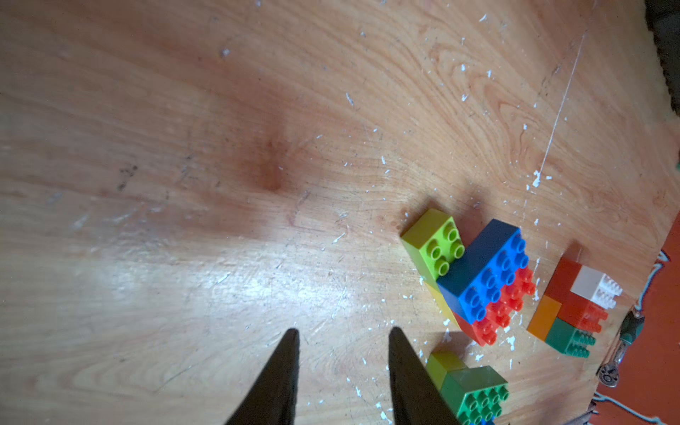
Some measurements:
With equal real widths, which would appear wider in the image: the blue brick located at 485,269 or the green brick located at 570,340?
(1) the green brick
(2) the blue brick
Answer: 2
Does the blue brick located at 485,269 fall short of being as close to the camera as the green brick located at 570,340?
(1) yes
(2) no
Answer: 2
